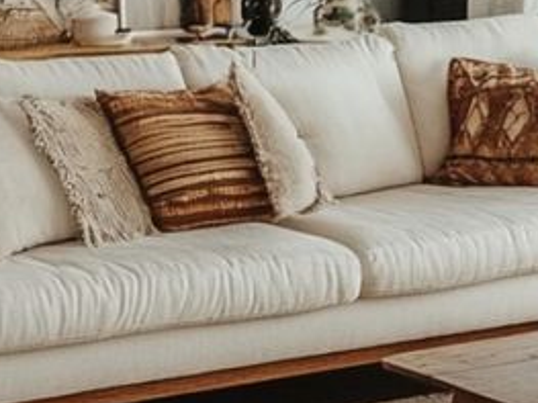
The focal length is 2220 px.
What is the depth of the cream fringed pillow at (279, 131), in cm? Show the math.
Endpoints: (236, 60), (289, 219)
True size ≈ 42.1 cm
Apparent size = √((289 − 236)² + (219 − 60)²) = 168 px
Distance = focal length × true size / apparent size = 2220 × 42.1 / 168 = 556.3 cm
